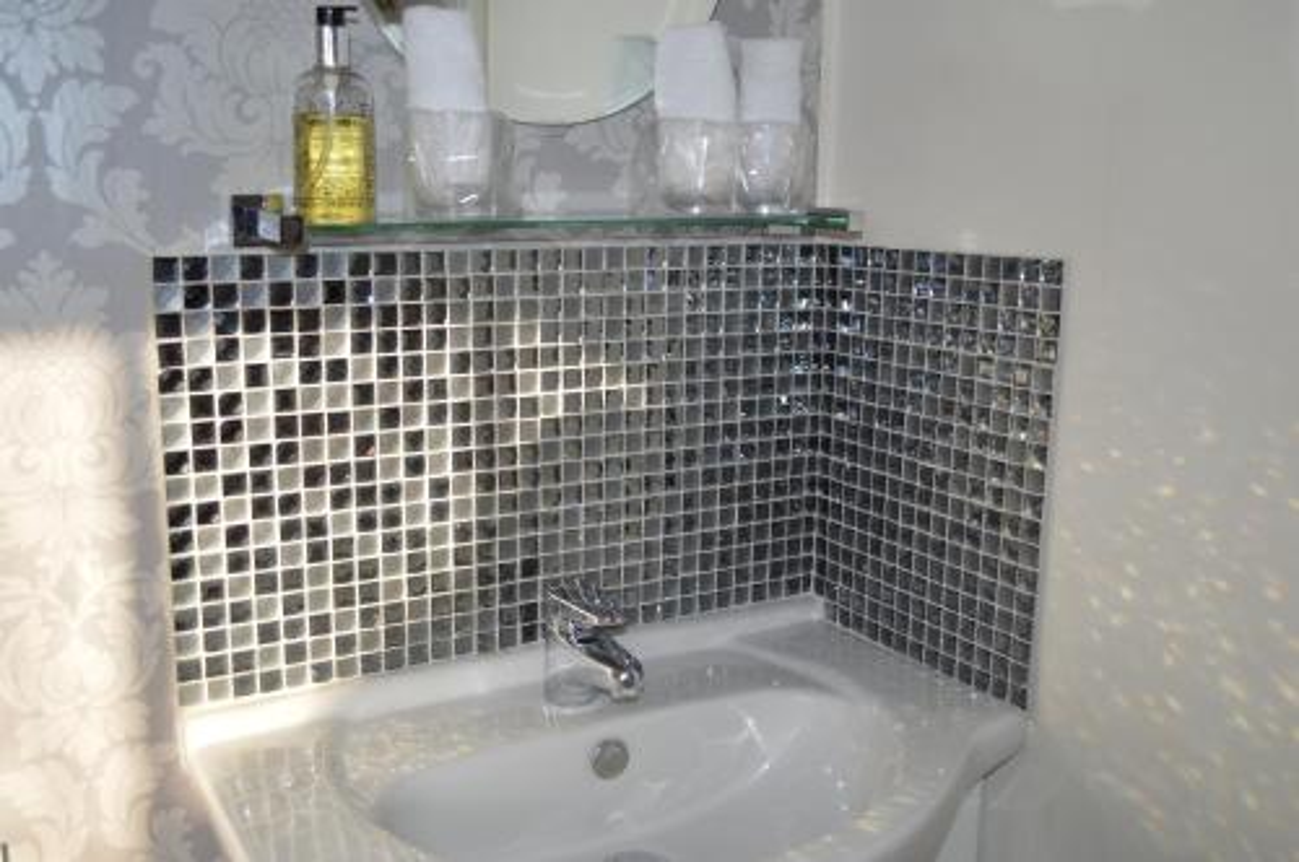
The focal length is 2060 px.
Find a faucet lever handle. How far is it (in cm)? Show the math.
Location: (583, 606)
Edges: (546, 590), (624, 621)
Apparent size = sqrt((624 - 546)^2 + (621 - 590)^2) = 84 px
True size: about 7.1 cm
Distance = focal length * true size / apparent size = 2060 * 7.1 / 84 = 174.1 cm
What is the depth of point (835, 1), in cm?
186.3
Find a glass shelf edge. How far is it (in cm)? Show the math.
Location: (588, 227)
Edges: (307, 232), (858, 221)
Apparent size = sqrt((858 - 307)^2 + (232 - 221)^2) = 551 px
True size: about 45.5 cm
Distance = focal length * true size / apparent size = 2060 * 45.5 / 551 = 170.1 cm
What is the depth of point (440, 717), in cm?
172.8
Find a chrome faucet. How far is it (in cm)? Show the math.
Location: (585, 647)
Edges: (565, 580), (598, 697)
Apparent size = sqrt((598 - 565)^2 + (697 - 580)^2) = 122 px
True size: about 10.2 cm
Distance = focal length * true size / apparent size = 2060 * 10.2 / 122 = 172.2 cm
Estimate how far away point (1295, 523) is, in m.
1.53
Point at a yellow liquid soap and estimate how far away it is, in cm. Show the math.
Location: (333, 167)
Edges: (328, 115), (336, 224)
Apparent size = sqrt((336 - 328)^2 + (224 - 115)^2) = 109 px
True size: about 8.3 cm
Distance = focal length * true size / apparent size = 2060 * 8.3 / 109 = 156.9 cm
